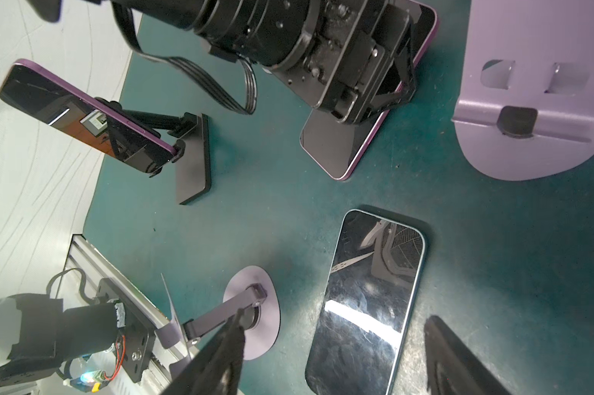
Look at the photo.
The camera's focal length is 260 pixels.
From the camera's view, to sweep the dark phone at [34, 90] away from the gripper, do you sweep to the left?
Yes.
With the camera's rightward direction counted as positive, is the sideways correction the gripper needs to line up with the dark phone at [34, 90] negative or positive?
Negative.
